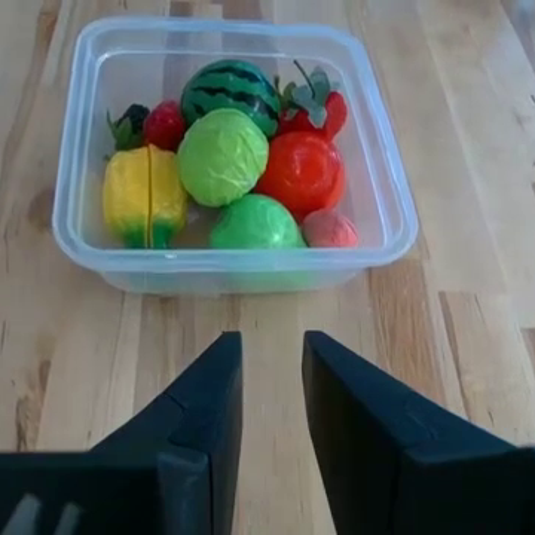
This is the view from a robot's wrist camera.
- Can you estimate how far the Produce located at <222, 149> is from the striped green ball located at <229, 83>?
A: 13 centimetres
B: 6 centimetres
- B
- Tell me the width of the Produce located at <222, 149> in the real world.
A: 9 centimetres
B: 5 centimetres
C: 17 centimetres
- B
